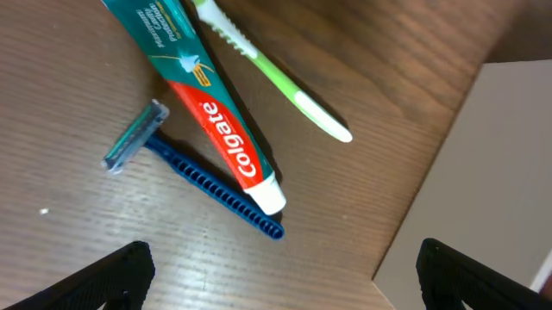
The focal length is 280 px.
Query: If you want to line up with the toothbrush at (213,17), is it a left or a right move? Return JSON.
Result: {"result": "left"}
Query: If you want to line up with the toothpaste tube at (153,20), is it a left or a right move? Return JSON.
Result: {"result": "left"}
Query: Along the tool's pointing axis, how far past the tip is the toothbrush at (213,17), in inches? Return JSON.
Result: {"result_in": 3.5}
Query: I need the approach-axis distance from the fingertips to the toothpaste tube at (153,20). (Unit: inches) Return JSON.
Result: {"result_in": 3.1}
